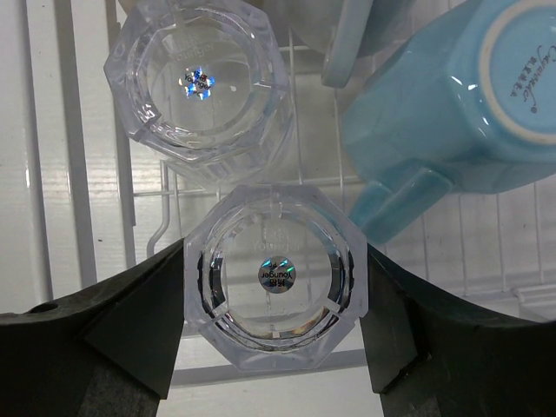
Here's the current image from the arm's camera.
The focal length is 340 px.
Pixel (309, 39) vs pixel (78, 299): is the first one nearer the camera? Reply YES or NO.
NO
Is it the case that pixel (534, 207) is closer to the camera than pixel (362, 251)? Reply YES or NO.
NO
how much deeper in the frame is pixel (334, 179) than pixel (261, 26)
Around 0.135 m, I think.
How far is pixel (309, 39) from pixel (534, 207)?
Best guess: 0.222 m.
